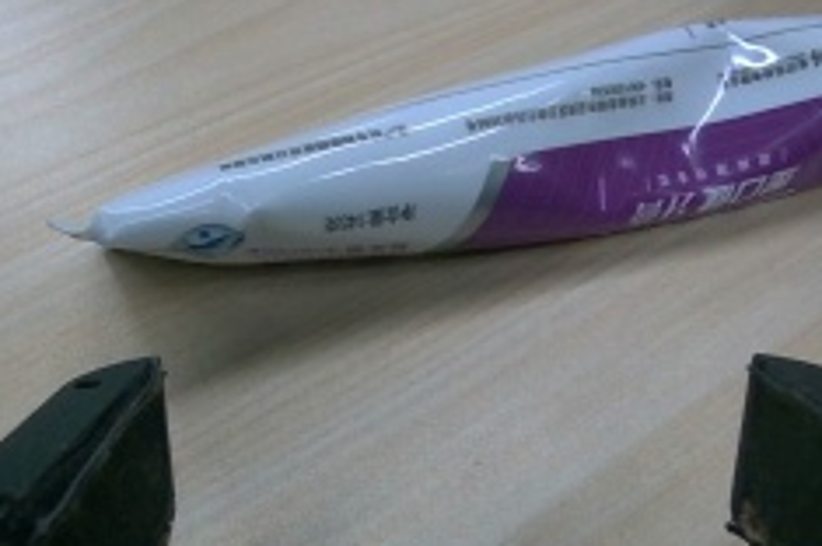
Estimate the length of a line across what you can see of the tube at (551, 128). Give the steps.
True span: about 3.3 cm
Edges: (537, 68), (576, 235)
Apparent span = sqrt((576 - 537)^2 + (235 - 68)^2) = 171 px
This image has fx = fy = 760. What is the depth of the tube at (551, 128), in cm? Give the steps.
Distance from the camera = focal length * true span / apparent span = 760 * 3.3 / 171 = 14.7 cm
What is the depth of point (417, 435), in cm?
13.6
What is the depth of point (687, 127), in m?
0.148
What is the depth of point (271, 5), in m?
0.201
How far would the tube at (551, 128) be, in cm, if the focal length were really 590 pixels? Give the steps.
Distance from the camera = focal length * true span / apparent span = 590 * 3.3 / 171 = 11.4 cm
